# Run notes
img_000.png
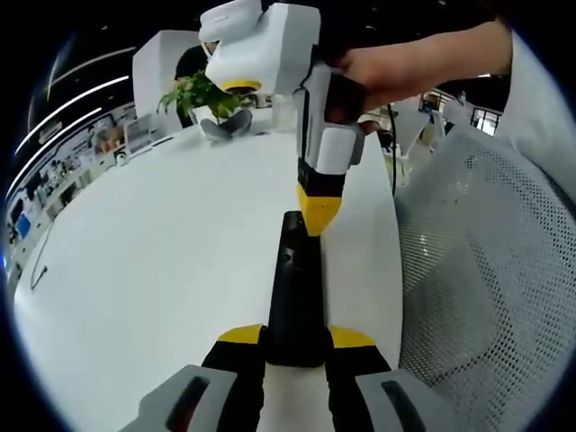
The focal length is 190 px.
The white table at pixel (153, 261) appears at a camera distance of 6.6 in.
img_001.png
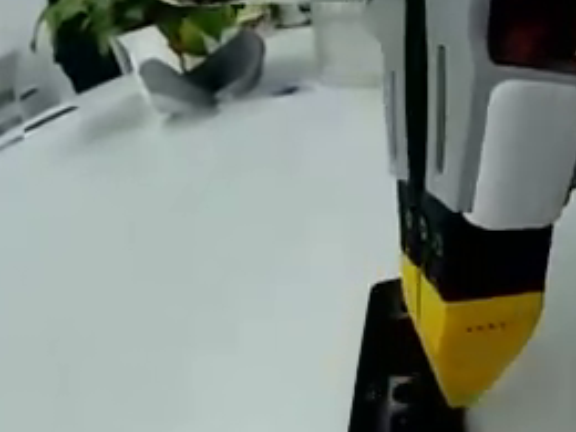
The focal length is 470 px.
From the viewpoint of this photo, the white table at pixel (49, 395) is 7.6 in away.
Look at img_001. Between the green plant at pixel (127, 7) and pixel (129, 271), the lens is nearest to pixel (129, 271).
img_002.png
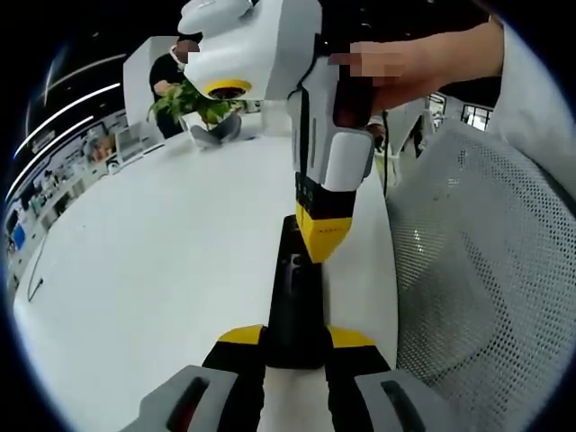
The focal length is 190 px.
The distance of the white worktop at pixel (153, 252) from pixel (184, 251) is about 2.0 in.
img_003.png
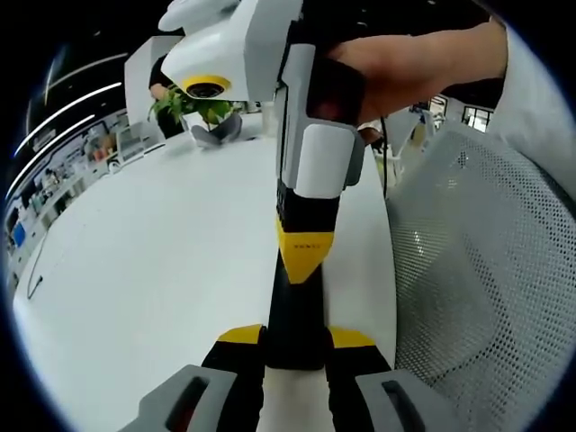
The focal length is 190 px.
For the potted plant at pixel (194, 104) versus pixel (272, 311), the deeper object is the potted plant at pixel (194, 104).
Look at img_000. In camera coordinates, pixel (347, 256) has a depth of 7.0 in.
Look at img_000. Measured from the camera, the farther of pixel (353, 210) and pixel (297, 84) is pixel (353, 210).
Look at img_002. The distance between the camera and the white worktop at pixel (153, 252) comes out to 7.1 in.
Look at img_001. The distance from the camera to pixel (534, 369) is 6.2 in.
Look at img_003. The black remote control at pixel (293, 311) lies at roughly 4.6 in from the camera.
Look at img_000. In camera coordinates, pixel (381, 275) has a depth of 6.3 in.
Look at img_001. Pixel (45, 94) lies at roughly 101.4 in from the camera.
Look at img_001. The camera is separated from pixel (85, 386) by 7.6 in.
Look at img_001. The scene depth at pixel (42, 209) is 16.3 in.
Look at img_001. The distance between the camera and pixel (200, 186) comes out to 14.5 in.
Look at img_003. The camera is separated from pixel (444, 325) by 3.6 in.
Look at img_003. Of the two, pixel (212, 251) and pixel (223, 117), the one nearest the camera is pixel (212, 251).
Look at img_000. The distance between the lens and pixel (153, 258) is 6.7 in.
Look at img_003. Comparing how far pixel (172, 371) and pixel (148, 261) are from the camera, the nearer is pixel (172, 371).
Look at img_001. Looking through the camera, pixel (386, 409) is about 5.5 in away.
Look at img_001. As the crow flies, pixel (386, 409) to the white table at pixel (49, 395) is 6.3 in.
